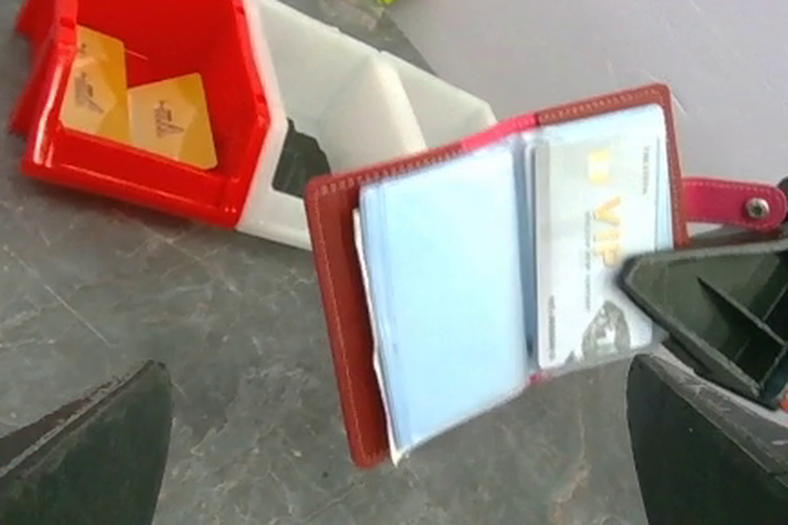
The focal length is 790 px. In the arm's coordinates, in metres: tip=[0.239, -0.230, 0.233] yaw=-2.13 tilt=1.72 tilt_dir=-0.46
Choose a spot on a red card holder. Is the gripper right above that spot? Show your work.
Red card holder: pixel (730, 204)
Where the gripper would land: below the image
Gap right in the image ≈ 0.161 m
Gap up in the image ≈ 0.170 m
Image right, in the arm's axes = (cos(yaw), sin(yaw)) = (cos(-2.13), sin(-2.13)) = (-0.531, -0.848)
Image up, in the arm's axes = (-sin(yaw), cos(yaw)) = (0.848, -0.531)
Move = gap right × image right + gap up × image up = 0.161 × (-0.531, -0.848) + 0.170 × (0.848, -0.531) = (0.059, -0.227) m
Goal = tip + move = (0.239, -0.230) + (0.059, -0.227) = (0.298, -0.457) m
Length of the move = √(0.059² + (-0.227)²) = 0.235 m
Lined up (within 0.02 m)? 0.235 ≥ 0.02, so no
